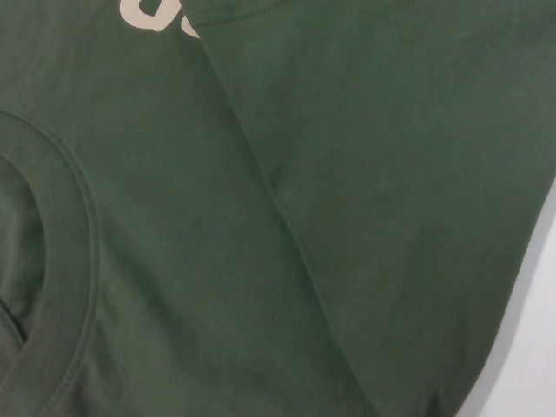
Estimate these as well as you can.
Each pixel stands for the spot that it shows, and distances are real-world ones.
Between point x=443, y=109 and point x=191, y=302, what's the distance?
About 13.8 centimeters, straight-line.

Between the folded sleeve at x=391, y=174 and the collar at x=61, y=226, how far is it?
Roughly 15.0 centimeters in a straight line.

does the camera sit more than 15 centimeters from the folded sleeve at x=391, y=174
(Y/N)
Y

Find the depth of the collar at x=61, y=226.
The depth is 24.1 centimeters.

